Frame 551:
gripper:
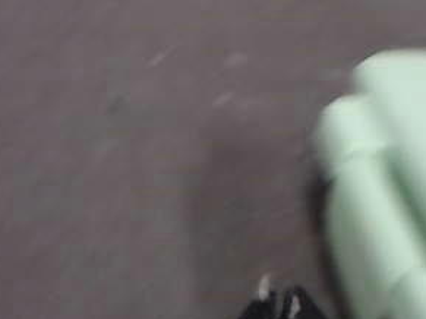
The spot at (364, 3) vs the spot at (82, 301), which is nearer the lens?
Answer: spot at (82, 301)
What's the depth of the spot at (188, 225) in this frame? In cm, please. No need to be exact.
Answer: 36
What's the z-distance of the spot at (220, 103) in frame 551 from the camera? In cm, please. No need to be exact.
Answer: 48
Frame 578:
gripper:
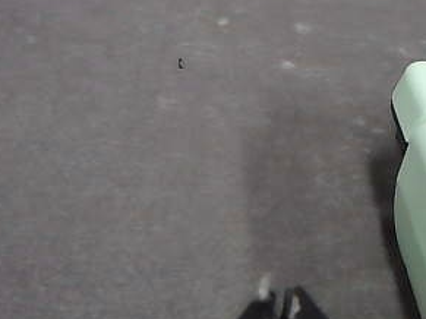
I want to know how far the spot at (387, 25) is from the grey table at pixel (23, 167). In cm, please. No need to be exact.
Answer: 33
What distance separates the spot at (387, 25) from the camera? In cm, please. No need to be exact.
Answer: 54
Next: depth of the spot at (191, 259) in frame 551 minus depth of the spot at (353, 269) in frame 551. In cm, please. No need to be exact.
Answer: 7
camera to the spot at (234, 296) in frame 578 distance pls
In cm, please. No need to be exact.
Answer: 28
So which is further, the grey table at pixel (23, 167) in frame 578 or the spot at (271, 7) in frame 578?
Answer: spot at (271, 7) in frame 578
